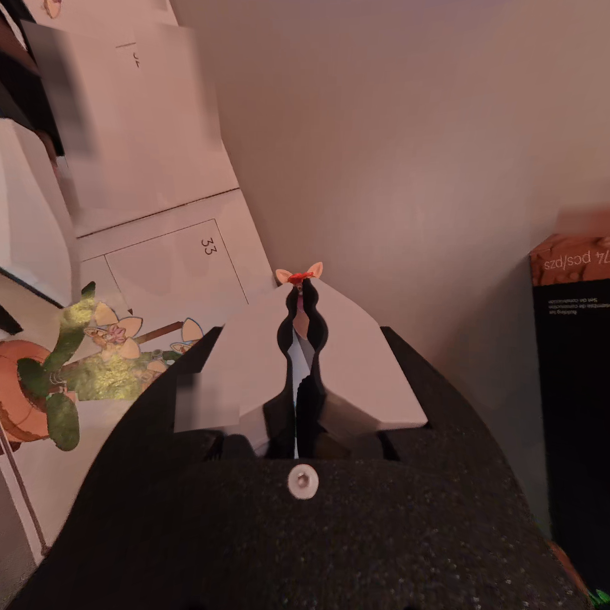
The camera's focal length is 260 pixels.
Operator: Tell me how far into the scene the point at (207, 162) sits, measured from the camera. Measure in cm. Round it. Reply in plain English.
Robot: The point at (207, 162) is at a depth of 16 cm.
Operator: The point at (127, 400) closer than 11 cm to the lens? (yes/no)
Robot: no
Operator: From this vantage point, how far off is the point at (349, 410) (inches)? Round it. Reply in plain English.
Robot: In this image, the depth of the point at (349, 410) is roughly 3 in.
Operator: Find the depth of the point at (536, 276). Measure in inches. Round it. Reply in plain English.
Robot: The z-distance from the camera to the point at (536, 276) is 7 in.
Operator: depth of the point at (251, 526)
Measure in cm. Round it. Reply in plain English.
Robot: The point at (251, 526) appears at a camera distance of 4 cm.
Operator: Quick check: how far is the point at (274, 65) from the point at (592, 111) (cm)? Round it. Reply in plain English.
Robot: Measured point to point, the point at (274, 65) and the point at (592, 111) are 23 cm apart.
